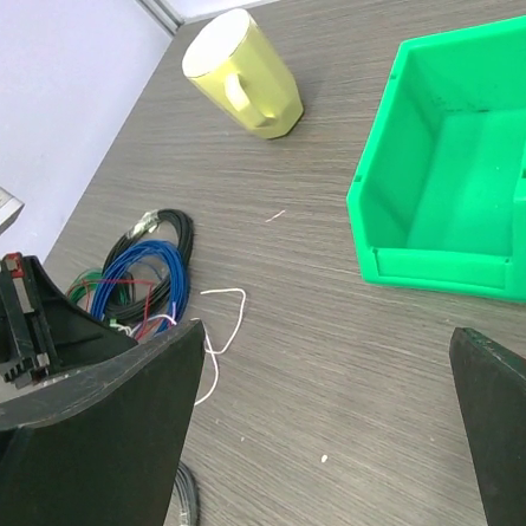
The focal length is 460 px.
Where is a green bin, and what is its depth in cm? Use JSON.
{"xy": [441, 195], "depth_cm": 36.9}
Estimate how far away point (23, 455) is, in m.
0.064
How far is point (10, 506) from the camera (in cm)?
6.3
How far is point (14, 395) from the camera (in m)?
0.581
